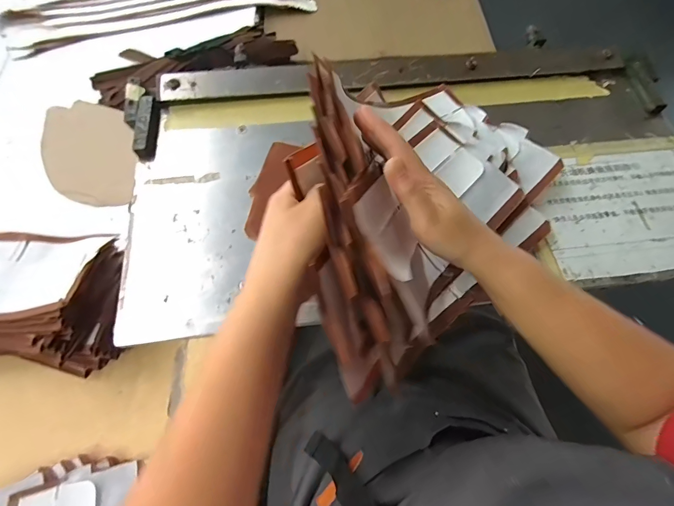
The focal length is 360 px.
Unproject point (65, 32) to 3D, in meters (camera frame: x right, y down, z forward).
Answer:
(-0.510, -0.415, 0.680)

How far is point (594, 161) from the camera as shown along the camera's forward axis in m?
0.41

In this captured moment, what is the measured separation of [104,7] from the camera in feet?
2.33

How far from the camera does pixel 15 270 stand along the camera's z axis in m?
0.38

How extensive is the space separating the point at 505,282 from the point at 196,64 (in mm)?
554

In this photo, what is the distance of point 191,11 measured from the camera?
72.9cm

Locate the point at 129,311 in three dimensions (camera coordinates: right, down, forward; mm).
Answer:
(-188, 53, 327)

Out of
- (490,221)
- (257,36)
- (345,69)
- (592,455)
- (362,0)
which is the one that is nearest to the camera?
(592,455)

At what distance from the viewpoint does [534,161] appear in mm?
384

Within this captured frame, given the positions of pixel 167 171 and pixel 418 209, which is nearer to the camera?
pixel 418 209

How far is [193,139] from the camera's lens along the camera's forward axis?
0.41 metres

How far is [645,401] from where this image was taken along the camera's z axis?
0.890ft

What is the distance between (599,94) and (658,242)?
0.698 ft

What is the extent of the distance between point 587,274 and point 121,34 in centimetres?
85.5

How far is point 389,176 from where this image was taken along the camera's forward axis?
0.25 metres

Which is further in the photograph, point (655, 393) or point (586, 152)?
point (586, 152)

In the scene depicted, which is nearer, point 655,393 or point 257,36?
point 655,393

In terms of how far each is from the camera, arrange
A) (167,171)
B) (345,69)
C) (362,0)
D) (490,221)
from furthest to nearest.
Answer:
(362,0) → (345,69) → (167,171) → (490,221)

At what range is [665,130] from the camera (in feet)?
1.41

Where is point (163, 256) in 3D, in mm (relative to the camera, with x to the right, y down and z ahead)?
(-170, 3, 355)

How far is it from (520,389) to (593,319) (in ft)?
0.84

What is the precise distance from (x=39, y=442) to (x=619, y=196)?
2.244 ft

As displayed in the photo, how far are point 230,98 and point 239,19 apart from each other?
14.32 inches
